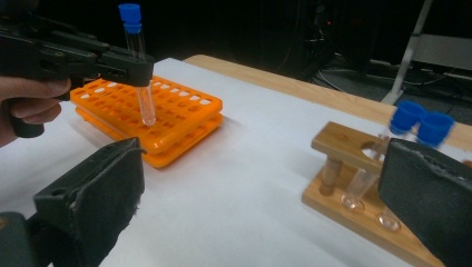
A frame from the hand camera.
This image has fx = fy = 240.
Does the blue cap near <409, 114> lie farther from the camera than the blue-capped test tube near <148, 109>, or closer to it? closer
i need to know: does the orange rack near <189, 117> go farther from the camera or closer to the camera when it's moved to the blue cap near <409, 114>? closer
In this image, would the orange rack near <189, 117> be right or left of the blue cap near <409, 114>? left
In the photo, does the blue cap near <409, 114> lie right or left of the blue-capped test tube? right
